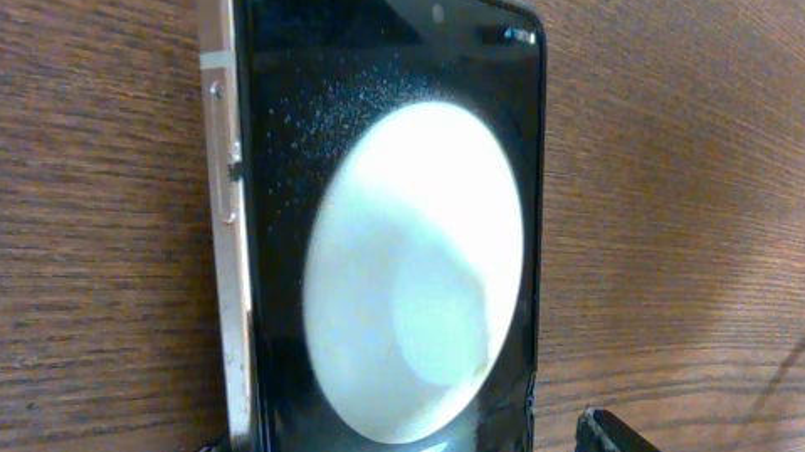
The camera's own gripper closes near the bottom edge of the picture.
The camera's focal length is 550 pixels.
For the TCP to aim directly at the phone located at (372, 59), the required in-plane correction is 0.9 centimeters left and 6.1 centimeters up.
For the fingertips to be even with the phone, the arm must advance 1.2 centimeters.
